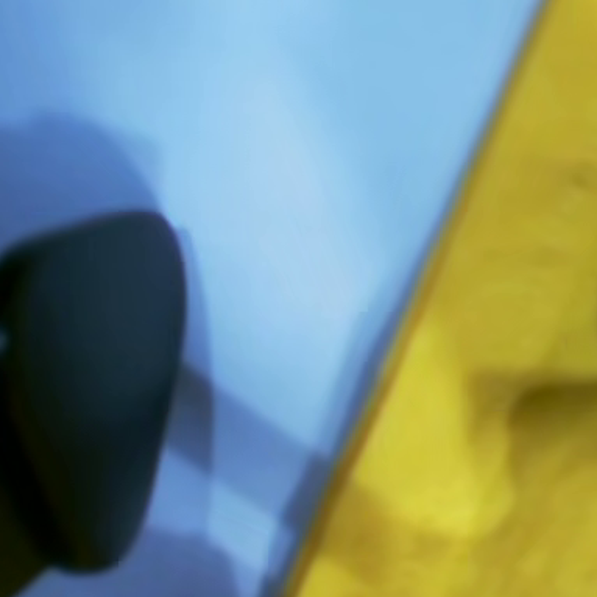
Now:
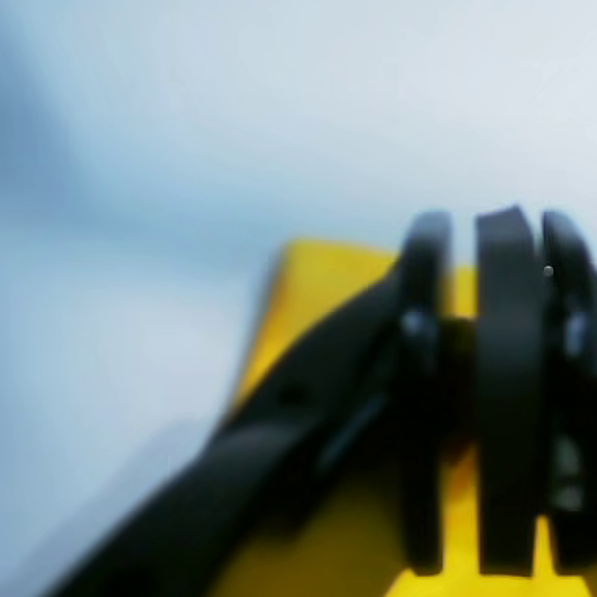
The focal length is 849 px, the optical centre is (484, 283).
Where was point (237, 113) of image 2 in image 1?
[307, 171]
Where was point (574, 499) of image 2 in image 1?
on the gripper
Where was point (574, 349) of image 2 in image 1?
on the gripper
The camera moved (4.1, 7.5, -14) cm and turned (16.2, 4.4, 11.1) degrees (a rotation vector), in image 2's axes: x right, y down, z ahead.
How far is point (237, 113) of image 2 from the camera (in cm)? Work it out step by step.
Same point in image 1: (307, 171)
Lens distortion: small
With the camera's turn undone = (307, 171) rotated by (-16.2, -4.4, -11.1) degrees = (241, 455)
Disparity in y = 455 - 113 = 342 px
Pixels from centre = 455 - 283 = 172 px
Depth = (focal length * move down - pixels from centre * move ahead) / disparity = (849 * 7.5 - 172 * (-14)) / 342 = (6367.5 - (-2408)) / 342 = 8775.5 / 342 = 25.7 cm
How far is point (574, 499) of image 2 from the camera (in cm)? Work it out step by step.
Same point in image 1: it moves with the camera, so can't triangulate
Depth by eye ≈ 9.7 cm
